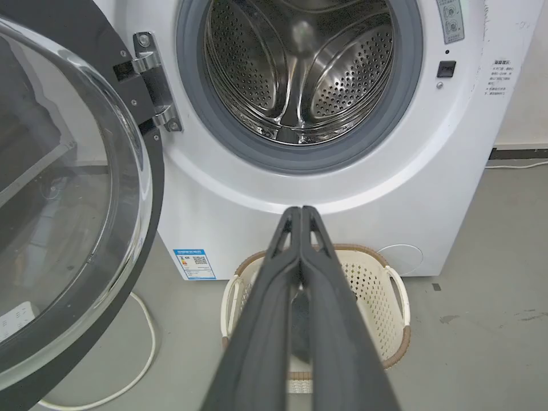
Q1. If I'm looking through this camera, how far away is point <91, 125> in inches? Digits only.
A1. 11.7

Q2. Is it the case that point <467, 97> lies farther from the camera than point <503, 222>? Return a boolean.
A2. false

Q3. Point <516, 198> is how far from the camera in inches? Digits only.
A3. 31.2

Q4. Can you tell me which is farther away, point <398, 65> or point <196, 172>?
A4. point <196, 172>

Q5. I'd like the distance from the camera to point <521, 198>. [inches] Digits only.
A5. 31.2

